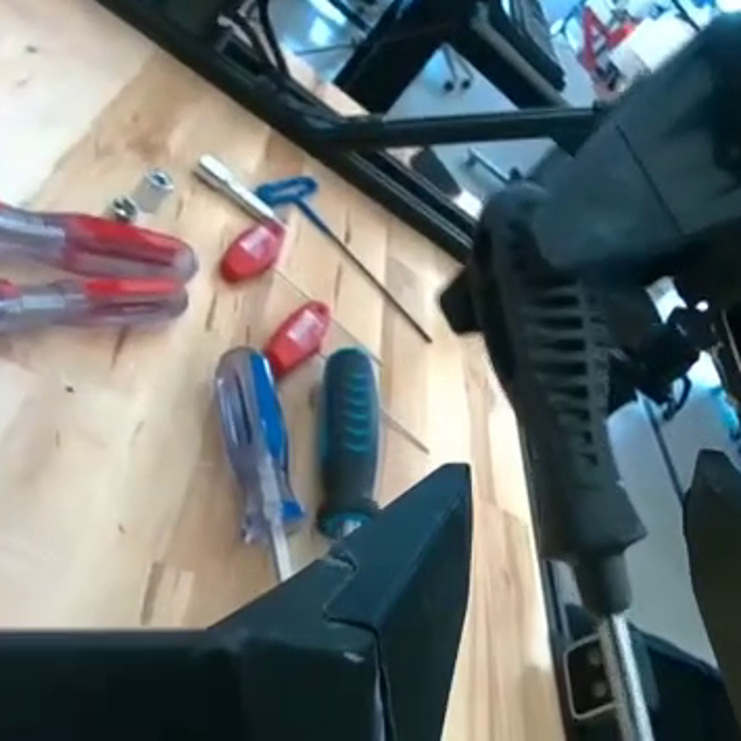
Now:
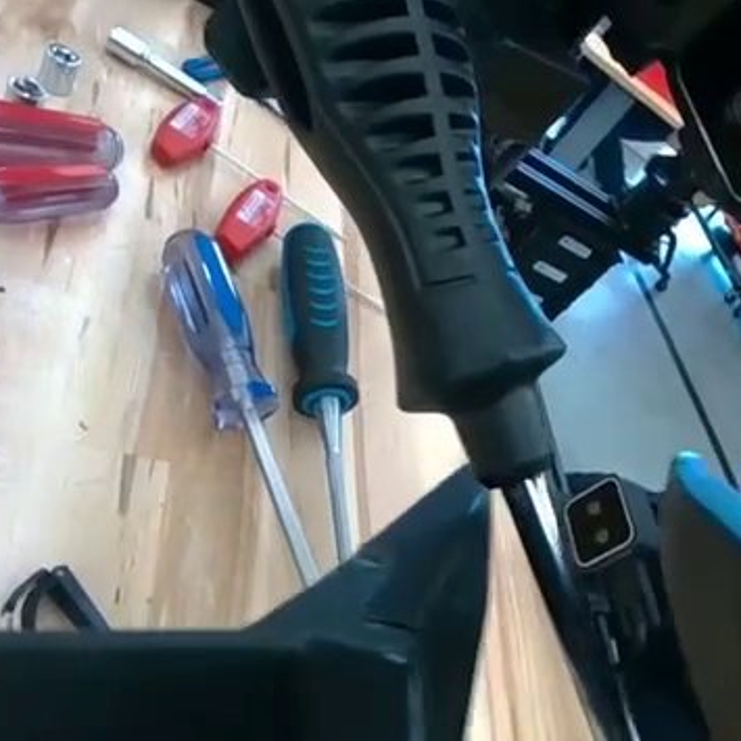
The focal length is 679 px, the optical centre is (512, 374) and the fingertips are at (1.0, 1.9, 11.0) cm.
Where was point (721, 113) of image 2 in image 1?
out of view
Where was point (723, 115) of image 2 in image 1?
out of view
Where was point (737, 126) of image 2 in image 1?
out of view
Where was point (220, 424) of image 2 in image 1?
[246, 539]
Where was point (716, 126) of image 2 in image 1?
out of view
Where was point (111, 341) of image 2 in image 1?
[159, 447]
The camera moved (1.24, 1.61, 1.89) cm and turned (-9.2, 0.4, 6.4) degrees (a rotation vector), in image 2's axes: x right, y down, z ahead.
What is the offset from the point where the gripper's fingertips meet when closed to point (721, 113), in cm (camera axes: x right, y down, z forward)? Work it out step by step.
Same point in image 1: out of view, so can't triangulate
Depth: about 15.6 cm
Right of the camera = (x - centre x) * depth / focal length = (721 - 512) * 15.6 / 679 = 4.8 cm
Down from the camera = (y - centre y) * depth / focal length = (113 - 374) * 15.6 / 679 = -6.0 cm
From the fingertips = (right, down, depth) - fingertips = (4.8, -6.0, 15.6) - (1.0, 1.9, 11.0) = (3.8, -7.9, 4.6) cm
If I closed now, would that point be between the fingertips? no
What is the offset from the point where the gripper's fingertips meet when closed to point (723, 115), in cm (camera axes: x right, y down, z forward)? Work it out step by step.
Same point in image 1: out of view, so can't triangulate
Depth: about 15.6 cm
Right of the camera = (x - centre x) * depth / focal length = (723 - 512) * 15.6 / 679 = 4.8 cm
Down from the camera = (y - centre y) * depth / focal length = (115 - 374) * 15.6 / 679 = -6.0 cm
From the fingertips = (right, down, depth) - fingertips = (4.8, -6.0, 15.6) - (1.0, 1.9, 11.0) = (3.8, -7.9, 4.6) cm
If I closed now, would that point be between the fingertips? no
